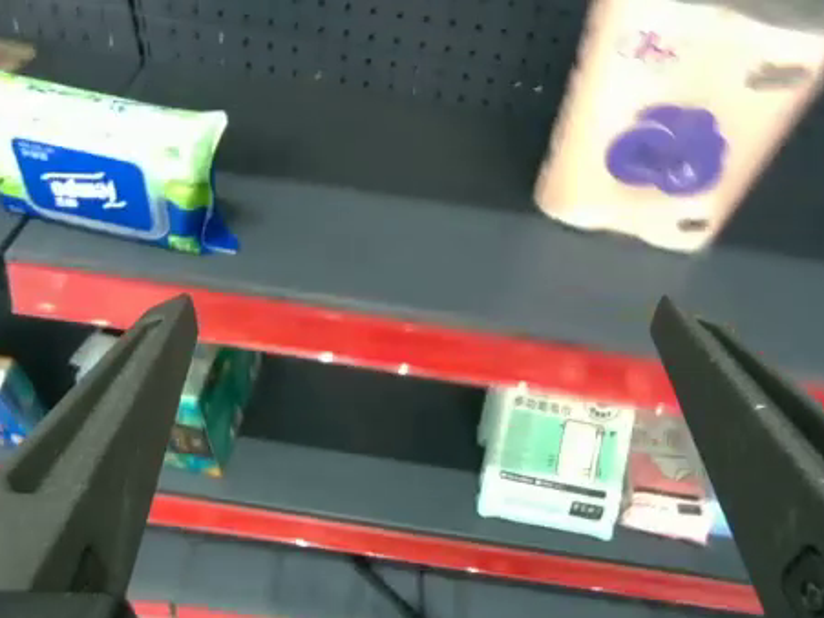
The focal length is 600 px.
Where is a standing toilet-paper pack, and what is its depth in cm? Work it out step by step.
Pixel: (676, 127)
Edge pixels: (572, 70), (787, 133)
Apparent span = √((787 - 572)² + (133 - 70)²) = 224 px
Actual span ≈ 16.3 cm
Distance from the camera = focal length · actual span / apparent span = 600 · 16.3 / 224 = 43.7 cm
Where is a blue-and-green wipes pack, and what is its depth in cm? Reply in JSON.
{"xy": [83, 156], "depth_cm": 40.5}
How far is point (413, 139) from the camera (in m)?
0.583
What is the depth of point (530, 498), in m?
0.764
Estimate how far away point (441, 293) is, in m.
0.452
